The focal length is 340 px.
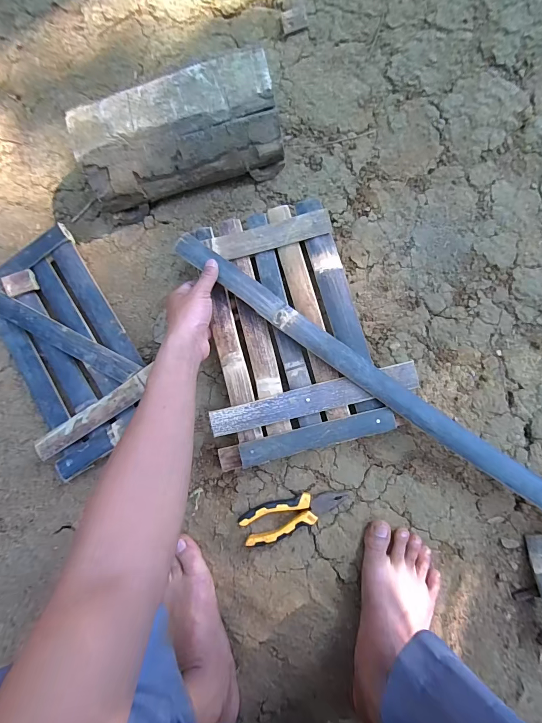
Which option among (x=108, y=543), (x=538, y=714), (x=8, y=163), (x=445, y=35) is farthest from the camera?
(x=8, y=163)

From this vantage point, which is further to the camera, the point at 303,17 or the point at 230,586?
the point at 303,17

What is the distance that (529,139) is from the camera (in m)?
0.52

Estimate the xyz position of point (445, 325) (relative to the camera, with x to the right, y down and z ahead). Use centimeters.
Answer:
(25.8, -5.2, 50.9)

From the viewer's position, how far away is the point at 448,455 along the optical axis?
48.2 centimetres

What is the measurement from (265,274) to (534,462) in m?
0.46

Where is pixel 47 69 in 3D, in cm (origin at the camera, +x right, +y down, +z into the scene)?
(-40.2, -52.5, 62.0)

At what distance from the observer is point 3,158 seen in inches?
24.08

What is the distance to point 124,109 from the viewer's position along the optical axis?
0.46 meters

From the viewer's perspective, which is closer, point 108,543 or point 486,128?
point 108,543

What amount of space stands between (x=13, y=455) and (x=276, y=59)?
0.79 metres

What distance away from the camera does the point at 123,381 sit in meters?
0.51

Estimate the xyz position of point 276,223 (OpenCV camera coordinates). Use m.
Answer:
(0.007, -0.202, 0.504)

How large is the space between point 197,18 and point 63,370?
650 millimetres

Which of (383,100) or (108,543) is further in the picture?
(383,100)

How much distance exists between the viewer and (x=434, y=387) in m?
0.50

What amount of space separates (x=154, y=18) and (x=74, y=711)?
0.91 m

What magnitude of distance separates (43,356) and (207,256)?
1.012 feet

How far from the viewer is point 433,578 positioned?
468 millimetres

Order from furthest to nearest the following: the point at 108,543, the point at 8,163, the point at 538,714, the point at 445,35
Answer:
the point at 8,163
the point at 445,35
the point at 538,714
the point at 108,543

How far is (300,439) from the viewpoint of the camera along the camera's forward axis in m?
0.46

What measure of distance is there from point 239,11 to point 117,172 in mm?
398

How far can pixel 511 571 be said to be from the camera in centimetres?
47.8
